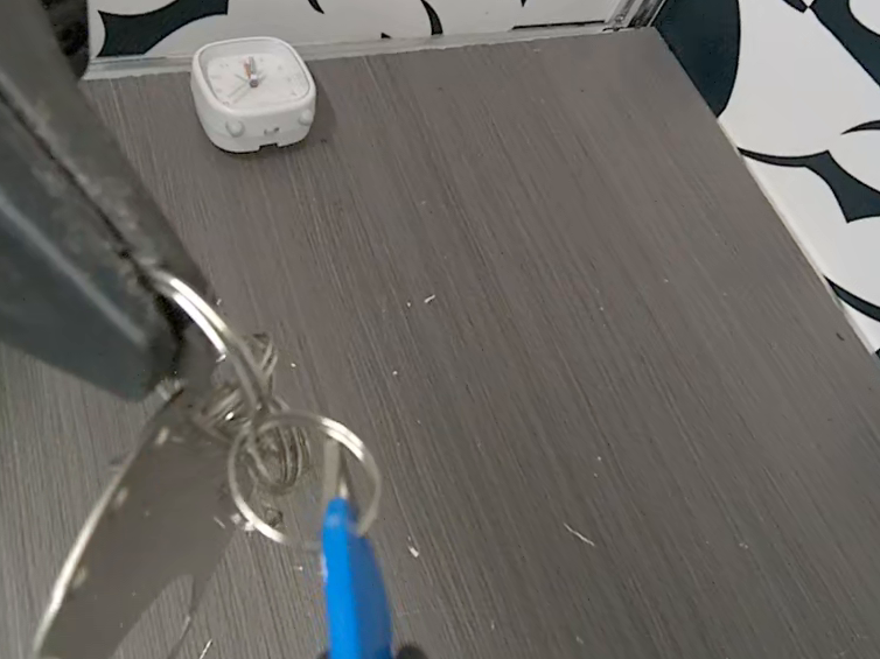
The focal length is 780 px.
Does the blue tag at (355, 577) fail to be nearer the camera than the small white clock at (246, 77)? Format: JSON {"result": "no"}
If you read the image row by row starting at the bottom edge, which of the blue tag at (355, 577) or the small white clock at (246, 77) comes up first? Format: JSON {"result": "the blue tag"}
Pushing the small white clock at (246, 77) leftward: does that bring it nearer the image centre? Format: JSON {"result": "no"}
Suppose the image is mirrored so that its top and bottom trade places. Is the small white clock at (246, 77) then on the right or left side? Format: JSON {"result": "left"}
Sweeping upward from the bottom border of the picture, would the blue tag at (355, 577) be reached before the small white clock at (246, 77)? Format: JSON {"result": "yes"}
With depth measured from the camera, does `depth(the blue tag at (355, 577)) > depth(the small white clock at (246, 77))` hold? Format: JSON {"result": "no"}
